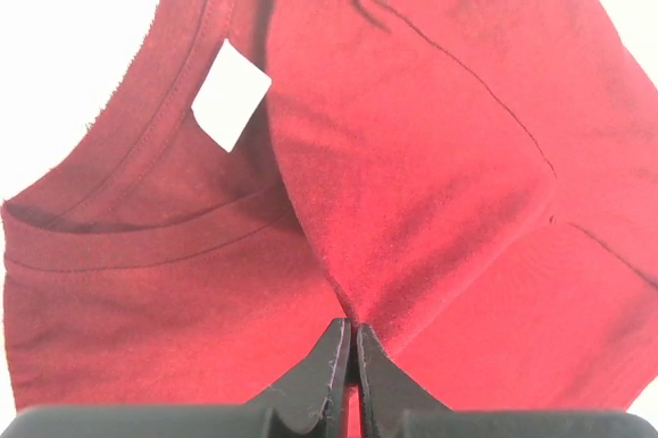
<question>Tell me the actual length of the white label.</question>
<answer>close to 3.4 centimeters</answer>
<question>Which of the cloth and the white label is the camera farther from?</question>
<answer>The cloth is the farther one.</answer>
